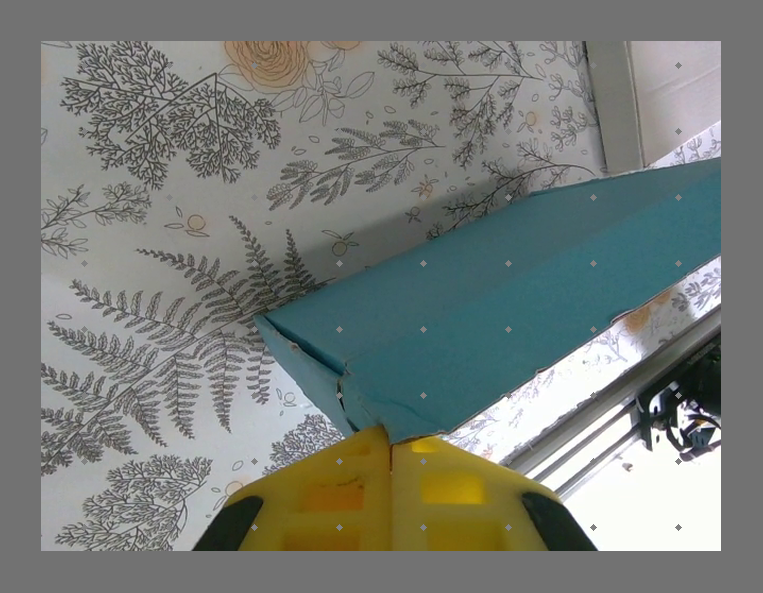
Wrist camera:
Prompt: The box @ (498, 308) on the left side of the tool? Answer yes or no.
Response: No.

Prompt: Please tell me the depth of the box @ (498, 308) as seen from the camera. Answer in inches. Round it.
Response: 4in or so.

